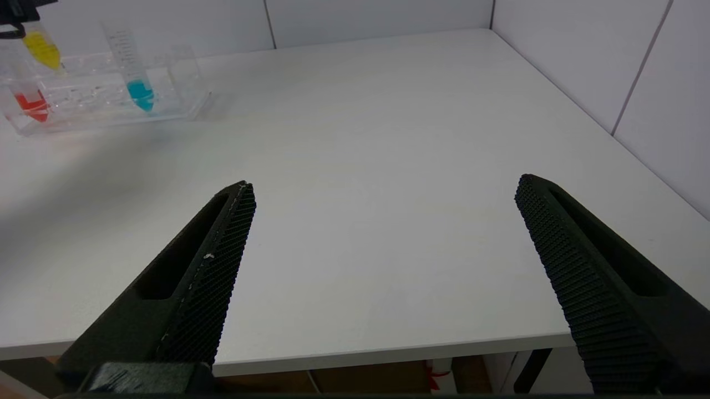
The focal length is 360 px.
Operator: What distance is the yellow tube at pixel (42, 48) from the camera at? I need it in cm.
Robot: Somewhere near 47.3 cm.
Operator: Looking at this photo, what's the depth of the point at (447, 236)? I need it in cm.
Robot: It's about 31.8 cm away.
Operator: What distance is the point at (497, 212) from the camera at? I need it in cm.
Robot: Close to 33.5 cm.
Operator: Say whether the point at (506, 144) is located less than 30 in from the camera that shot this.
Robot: Yep
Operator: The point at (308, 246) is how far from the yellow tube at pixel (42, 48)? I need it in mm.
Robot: That's roughly 468 mm.
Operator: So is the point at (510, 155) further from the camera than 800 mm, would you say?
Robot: Nope
